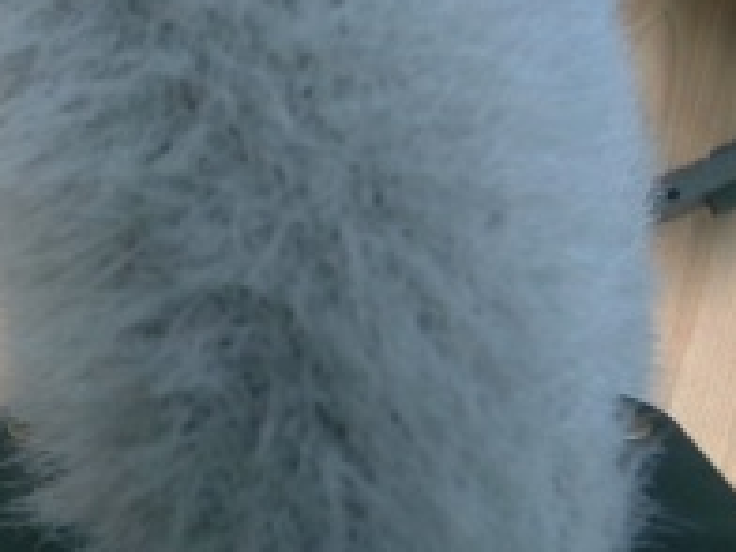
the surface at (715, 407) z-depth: 23 cm
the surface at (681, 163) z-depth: 26 cm
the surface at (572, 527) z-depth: 6 cm
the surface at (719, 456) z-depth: 23 cm
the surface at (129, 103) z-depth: 6 cm
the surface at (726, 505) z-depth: 7 cm
